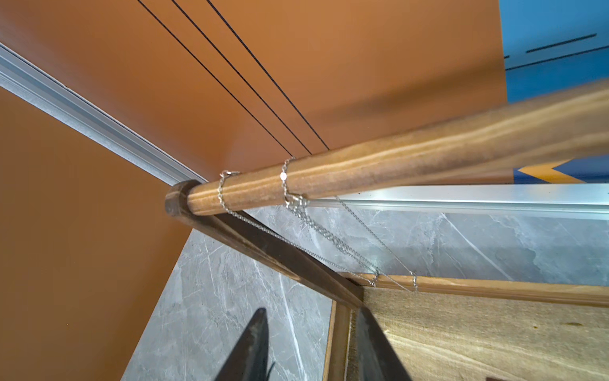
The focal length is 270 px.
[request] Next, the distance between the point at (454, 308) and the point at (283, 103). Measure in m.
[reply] approx. 0.27 m
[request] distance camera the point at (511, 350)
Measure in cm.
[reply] approx. 23 cm
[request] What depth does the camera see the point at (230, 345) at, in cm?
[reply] approx. 41 cm
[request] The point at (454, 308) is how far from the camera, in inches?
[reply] approx. 11 in
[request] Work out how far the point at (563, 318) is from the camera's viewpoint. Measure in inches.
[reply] approx. 9 in
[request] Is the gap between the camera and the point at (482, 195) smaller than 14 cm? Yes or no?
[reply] no
